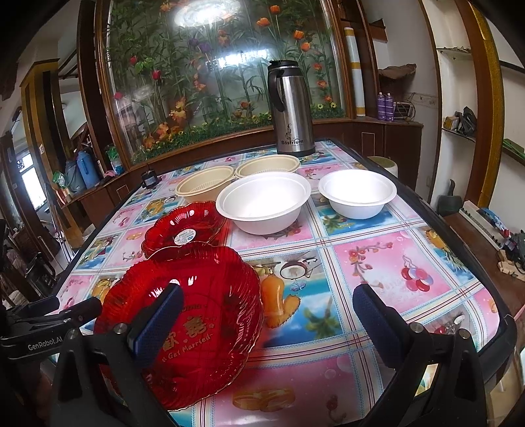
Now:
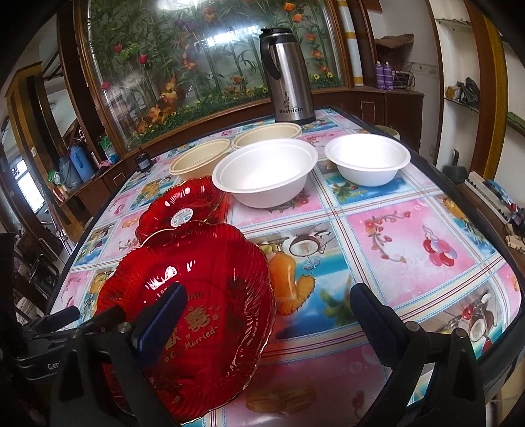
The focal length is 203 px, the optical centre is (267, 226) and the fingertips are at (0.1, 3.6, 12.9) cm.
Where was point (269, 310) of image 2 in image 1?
[257, 319]
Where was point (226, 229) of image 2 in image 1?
[226, 251]
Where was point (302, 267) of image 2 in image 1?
[289, 288]
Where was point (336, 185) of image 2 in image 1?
[326, 217]
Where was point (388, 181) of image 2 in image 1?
[375, 214]
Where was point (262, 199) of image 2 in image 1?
[259, 227]
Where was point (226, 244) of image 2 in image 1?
[225, 264]
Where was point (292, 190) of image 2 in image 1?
[286, 220]
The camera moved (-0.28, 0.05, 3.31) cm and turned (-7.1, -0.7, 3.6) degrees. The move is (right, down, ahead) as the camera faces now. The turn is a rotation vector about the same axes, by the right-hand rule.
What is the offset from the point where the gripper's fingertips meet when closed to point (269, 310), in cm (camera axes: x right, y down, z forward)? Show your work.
In image 1: (257, 319)
Lens distortion: too large to triangulate
Depth by eye ≈ 12.6 cm
Right of the camera ≈ 0.1 cm
Down from the camera ≈ 5.6 cm
Offset = (right, down, depth) - fingertips = (0.1, 5.6, 12.6) - (0.1, 3.6, 12.9) = (0.0, 2.0, -0.3) cm
Between the fingers? no
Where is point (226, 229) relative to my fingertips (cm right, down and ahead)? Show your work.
In image 1: (226, 251)
Lens distortion: small
Corrected for the turn = (226, 251) rotated by (7.1, 0.7, -3.6) degrees = (230, 228)
Parallax in x = 230 - 226 = 4 px, too small to triangulate
Depth by eye ≈ 20.2 cm
Right of the camera = (x - centre x) · depth / focal length = (226 - 267) · 20.2 / 203 = -4.1 cm
Down from the camera = (y - centre y) · depth / focal length = (229 - 226) · 20.2 / 203 = 0.3 cm
Offset = (right, down, depth) - fingertips = (-4.1, 0.3, 20.2) - (0.1, 3.6, 12.9) = (-4.2, -3.3, 7.3) cm
Between the fingers? no
